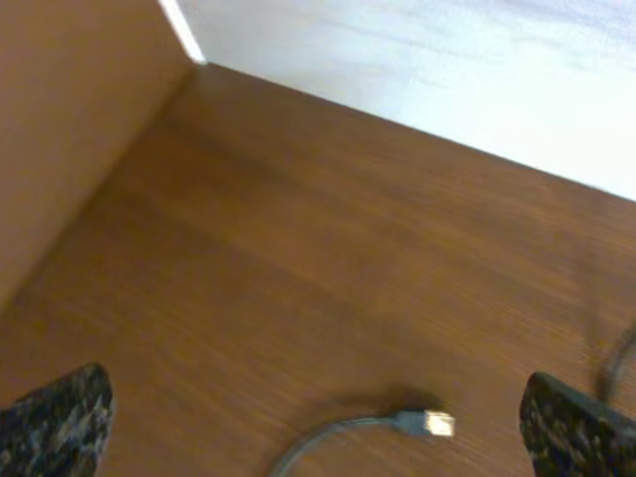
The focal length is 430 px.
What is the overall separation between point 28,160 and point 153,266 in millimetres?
118

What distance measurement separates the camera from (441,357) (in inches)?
10.48

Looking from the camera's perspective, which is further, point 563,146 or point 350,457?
point 563,146

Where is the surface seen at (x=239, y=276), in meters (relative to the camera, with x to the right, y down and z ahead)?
(-0.057, 0.027, 0.313)

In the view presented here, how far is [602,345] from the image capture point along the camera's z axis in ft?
0.83

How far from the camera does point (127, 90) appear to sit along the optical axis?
373mm

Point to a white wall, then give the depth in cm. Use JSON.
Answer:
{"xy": [498, 66], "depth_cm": 25.9}

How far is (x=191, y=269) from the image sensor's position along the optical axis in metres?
0.32

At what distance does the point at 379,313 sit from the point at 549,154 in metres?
0.16

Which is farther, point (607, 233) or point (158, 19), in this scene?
point (158, 19)

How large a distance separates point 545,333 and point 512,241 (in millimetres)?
63

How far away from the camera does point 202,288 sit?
0.31 m

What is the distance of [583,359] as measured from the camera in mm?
252

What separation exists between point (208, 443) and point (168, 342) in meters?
0.07

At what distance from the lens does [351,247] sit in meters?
0.31

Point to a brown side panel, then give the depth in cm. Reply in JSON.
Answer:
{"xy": [8, 158], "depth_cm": 30.5}

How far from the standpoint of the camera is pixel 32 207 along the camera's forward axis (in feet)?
1.09

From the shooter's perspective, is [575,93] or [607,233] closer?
[575,93]

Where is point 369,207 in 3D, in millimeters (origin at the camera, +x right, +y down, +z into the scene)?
(38, -23, 319)
